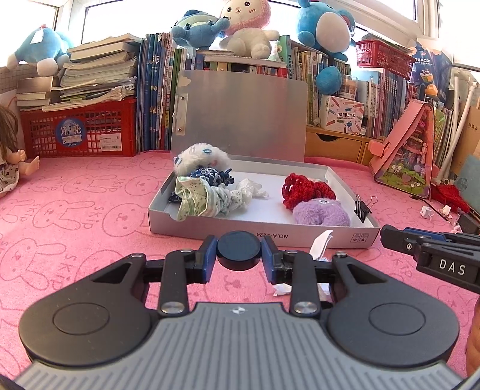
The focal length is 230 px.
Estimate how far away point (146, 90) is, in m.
0.45
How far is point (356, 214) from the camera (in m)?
0.32
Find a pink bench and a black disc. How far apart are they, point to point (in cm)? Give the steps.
Pink bench: at (75, 216), depth ≈ 26.0 cm
Black disc: at (238, 250), depth ≈ 12.6 cm
Offset across the image ≈ 23.8 cm
Depth offset = 26.0 - 12.6 = 13.4 cm
Total distance = sqrt(offset across the image^2 + depth offset^2) = sqrt(23.8^2 + 13.4^2) = 27.3 cm
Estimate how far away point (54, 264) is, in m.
0.18
